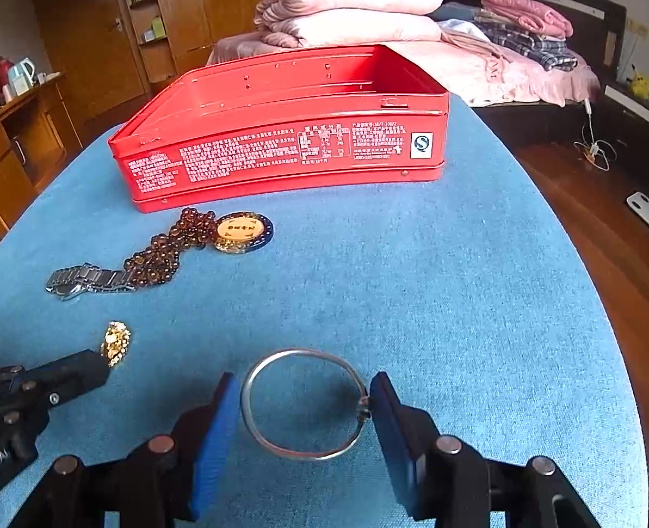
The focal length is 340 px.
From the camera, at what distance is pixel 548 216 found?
8.05 inches

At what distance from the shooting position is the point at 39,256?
22.8cm

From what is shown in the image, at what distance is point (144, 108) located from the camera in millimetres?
250

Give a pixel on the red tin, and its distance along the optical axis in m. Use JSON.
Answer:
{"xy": [283, 129], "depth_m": 0.204}

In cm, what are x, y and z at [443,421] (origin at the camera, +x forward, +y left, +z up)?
(11.7, -4.8, -6.1)

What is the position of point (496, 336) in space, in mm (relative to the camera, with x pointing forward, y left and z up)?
(142, -83, -32)

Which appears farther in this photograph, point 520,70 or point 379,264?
point 520,70

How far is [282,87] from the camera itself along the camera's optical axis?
38.2 centimetres

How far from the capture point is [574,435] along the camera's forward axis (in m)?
0.102

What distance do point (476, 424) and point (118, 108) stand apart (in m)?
4.019

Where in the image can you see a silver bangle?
(304,404)

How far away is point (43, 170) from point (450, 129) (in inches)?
68.57

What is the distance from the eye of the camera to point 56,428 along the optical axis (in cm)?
11.7

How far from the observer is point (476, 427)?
113 millimetres

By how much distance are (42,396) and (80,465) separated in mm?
65

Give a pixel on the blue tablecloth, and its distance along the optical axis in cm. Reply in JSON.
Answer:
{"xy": [440, 298], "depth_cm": 16.0}

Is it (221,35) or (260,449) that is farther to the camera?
(221,35)

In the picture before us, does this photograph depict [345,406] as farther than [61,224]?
No

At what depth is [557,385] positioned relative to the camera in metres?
0.120

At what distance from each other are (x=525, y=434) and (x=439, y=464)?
0.077 metres
